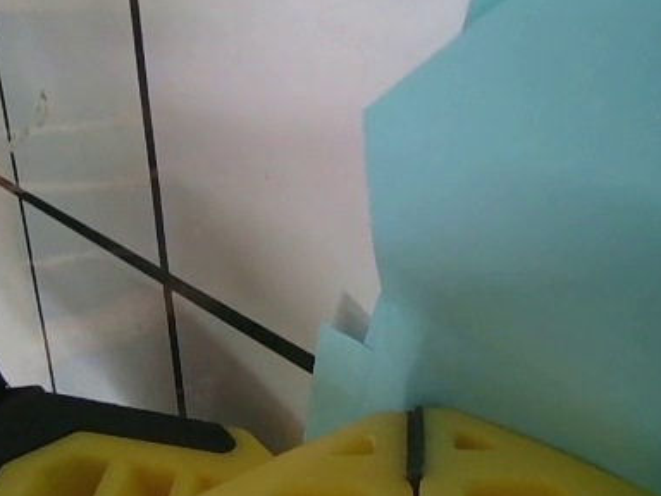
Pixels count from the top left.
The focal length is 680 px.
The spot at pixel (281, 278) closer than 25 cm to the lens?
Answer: yes
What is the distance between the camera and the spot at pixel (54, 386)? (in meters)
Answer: 0.252
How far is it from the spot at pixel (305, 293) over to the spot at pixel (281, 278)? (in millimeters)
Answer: 7
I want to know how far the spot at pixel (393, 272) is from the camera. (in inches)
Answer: 3.6
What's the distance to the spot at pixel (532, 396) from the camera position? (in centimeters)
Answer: 7.6
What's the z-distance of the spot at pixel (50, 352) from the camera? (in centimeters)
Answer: 24.5
